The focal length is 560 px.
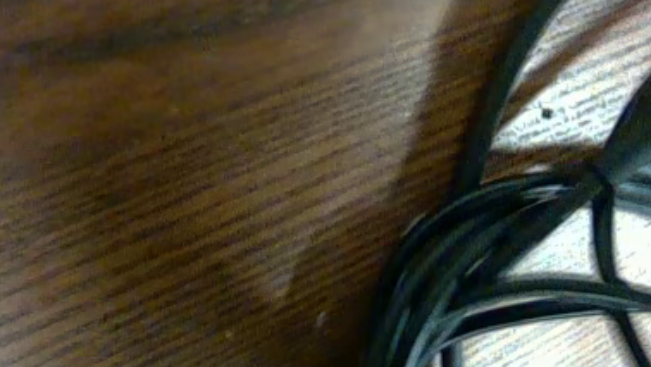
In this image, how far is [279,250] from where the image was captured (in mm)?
84

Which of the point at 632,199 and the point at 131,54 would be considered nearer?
the point at 131,54

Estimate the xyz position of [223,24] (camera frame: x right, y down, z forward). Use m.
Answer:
(-0.013, -0.020, 0.073)

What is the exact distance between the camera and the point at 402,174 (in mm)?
88

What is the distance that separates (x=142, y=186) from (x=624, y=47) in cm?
8.3

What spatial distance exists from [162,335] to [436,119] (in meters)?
0.05

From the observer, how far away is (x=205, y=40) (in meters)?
0.07

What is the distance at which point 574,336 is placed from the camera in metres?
0.11

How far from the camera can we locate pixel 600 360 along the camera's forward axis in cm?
11.7

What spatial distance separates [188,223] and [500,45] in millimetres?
54

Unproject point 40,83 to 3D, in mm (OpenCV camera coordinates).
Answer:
(-32, -11, 68)

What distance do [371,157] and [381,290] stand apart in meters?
0.02

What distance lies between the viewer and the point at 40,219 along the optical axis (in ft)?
0.23

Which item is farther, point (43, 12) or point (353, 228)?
point (353, 228)

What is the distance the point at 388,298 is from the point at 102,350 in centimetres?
4.3

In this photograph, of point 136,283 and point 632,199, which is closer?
point 136,283

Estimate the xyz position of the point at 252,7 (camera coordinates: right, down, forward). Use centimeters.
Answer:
(-0.9, -2.2, 7.4)

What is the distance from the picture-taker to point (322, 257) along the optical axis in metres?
0.09

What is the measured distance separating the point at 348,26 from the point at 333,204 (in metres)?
0.03

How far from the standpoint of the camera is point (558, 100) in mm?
94

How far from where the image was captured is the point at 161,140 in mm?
74
